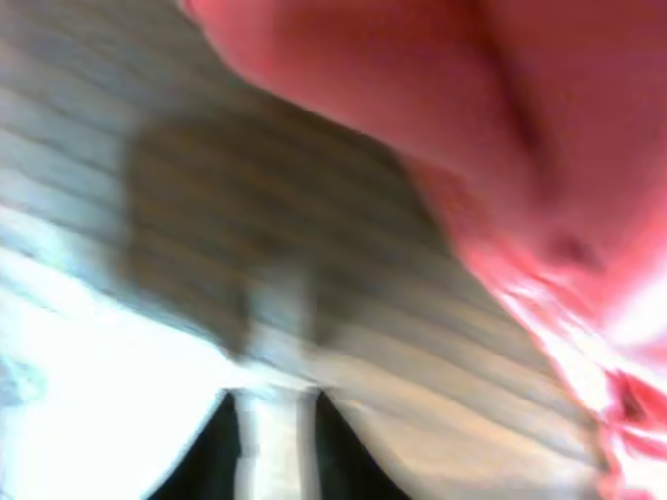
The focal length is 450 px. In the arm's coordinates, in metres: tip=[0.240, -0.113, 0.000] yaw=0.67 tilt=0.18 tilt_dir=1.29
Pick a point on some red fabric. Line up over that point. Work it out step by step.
Red fabric: at (539, 102)
Where the gripper would land: (264, 372)
Gap right in the picture ≈ 0.046 m
Gap up in the picture ≈ 0.063 m
Picture right, in the arm's axes = (cos(yaw), sin(yaw)) = (cos(0.67), sin(0.67)) = (0.784, 0.621)
Picture up, in the arm's axes = (-sin(yaw), cos(yaw)) = (-0.621, 0.784)
Move = gap right * picture right + gap up * picture up = 0.046 * (0.784, 0.621) + 0.063 * (-0.621, 0.784) = (-0.003, 0.078) m
New position = tip + move = (0.240, -0.113) + (-0.003, 0.078) = (0.237, -0.035) m
Distance to move = sqrt((-0.003)^2 + 0.078^2) = 0.078 m
Already lined up (within 0.02 m)? 0.078 >= 0.02, so no
